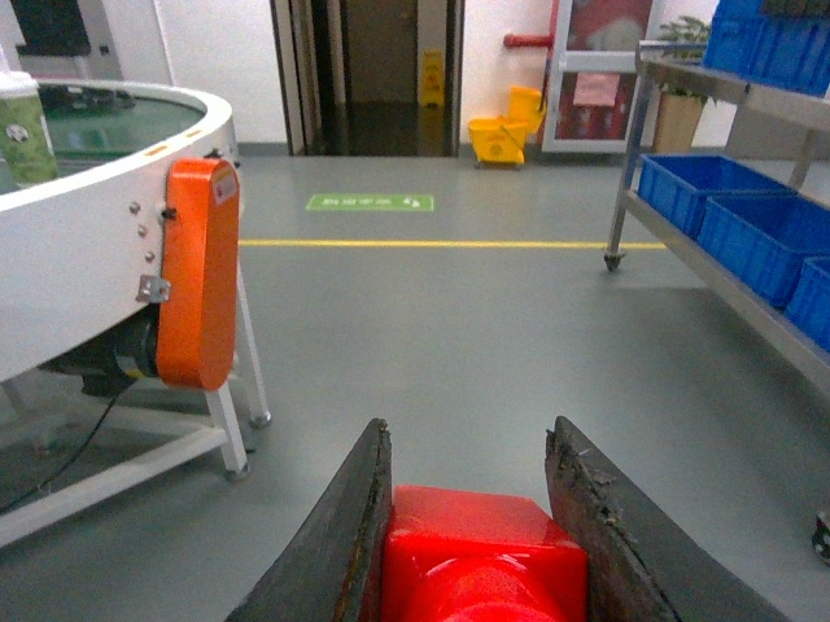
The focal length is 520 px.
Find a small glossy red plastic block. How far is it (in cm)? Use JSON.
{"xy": [462, 550], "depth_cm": 7.6}
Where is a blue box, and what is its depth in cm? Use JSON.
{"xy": [808, 310], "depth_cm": 126.3}
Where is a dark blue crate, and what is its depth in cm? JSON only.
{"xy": [761, 239], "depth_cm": 141.3}
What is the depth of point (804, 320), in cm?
127.8
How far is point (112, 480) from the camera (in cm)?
115.4
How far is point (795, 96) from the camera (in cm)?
126.2
